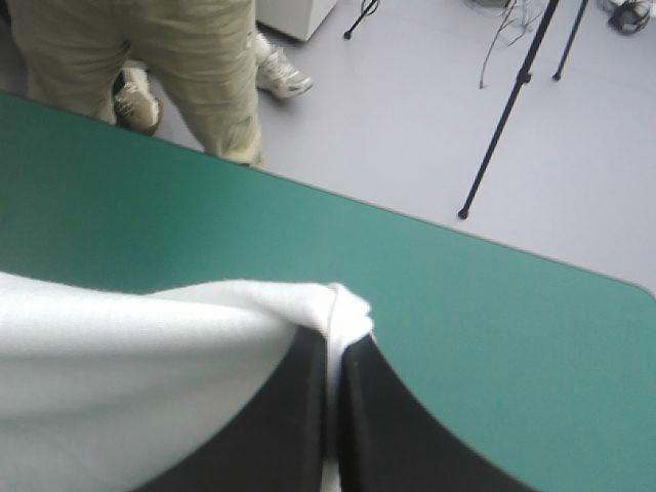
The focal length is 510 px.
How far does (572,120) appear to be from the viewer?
1650 mm

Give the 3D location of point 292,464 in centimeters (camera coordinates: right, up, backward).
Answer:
(-0.4, -3.1, -6.4)

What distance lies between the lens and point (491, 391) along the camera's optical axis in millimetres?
488

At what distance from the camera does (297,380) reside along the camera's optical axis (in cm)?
8.9

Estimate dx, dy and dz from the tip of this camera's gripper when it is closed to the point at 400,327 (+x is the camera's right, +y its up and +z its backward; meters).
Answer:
(0.072, -0.074, -0.387)

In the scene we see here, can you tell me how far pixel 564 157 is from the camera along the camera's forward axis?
1.55 m

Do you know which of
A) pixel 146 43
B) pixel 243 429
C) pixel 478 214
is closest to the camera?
pixel 243 429

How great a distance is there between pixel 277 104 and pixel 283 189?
37.71 inches

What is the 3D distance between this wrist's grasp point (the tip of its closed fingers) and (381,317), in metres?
0.40

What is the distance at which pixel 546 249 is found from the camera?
1.34m

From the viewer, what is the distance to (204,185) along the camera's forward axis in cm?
56.2

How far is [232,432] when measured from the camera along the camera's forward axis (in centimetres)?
7.3

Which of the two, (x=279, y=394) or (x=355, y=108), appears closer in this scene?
(x=279, y=394)

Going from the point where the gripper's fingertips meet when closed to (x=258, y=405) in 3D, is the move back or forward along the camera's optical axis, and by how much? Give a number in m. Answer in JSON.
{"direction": "back", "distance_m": 0.041}

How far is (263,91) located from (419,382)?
118.9 cm

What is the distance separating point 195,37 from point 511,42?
152.5 centimetres

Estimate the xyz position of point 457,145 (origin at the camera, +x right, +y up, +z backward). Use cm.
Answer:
(39.0, 23.1, -151.5)

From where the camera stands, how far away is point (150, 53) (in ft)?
2.19

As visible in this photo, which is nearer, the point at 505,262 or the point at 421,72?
the point at 505,262

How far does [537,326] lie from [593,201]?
1097 millimetres

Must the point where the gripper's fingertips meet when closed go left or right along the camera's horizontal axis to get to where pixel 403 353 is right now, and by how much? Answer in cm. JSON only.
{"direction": "right", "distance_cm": 7.3}

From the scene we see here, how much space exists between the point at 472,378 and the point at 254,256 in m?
0.25

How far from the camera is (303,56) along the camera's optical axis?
5.282 ft

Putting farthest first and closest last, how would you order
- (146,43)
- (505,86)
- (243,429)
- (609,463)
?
(505,86)
(146,43)
(609,463)
(243,429)

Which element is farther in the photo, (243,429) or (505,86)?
(505,86)

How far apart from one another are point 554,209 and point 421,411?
1484 mm

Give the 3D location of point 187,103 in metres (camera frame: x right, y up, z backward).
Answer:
(-0.208, 0.177, -0.756)
